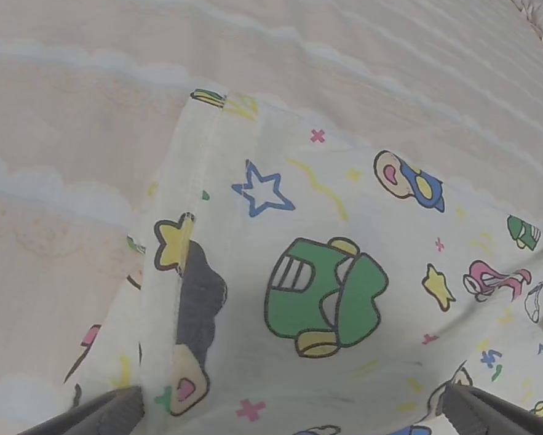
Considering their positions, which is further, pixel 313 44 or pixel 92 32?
pixel 313 44

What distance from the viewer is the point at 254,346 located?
106 mm

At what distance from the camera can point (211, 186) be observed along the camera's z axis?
129 millimetres

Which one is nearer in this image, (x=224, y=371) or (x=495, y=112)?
(x=224, y=371)

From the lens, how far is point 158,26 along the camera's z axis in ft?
0.57

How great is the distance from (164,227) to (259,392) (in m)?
0.07

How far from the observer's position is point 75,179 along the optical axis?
0.397ft

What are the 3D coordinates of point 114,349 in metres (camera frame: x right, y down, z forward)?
(-0.051, 0.041, 0.092)

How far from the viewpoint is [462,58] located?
30.5 cm

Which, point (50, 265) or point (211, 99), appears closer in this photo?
point (50, 265)

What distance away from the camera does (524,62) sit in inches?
16.85

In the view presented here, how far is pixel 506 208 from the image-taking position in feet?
0.68

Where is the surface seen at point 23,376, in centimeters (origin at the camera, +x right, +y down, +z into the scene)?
(-8.5, 5.2, 8.5)

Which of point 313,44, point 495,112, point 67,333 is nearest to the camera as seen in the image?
point 67,333

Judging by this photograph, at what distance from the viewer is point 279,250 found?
0.411 feet

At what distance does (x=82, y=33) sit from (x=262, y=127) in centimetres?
12.4

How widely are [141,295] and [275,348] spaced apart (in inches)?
1.98

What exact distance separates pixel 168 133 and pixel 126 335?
0.09m

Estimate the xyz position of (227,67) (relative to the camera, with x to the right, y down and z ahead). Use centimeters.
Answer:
(-2.6, -8.5, 17.2)

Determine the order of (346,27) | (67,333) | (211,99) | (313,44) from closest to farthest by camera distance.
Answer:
(67,333) → (211,99) → (313,44) → (346,27)

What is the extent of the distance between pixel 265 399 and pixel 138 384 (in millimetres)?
42

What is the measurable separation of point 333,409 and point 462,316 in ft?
0.27

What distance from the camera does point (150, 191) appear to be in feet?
0.41
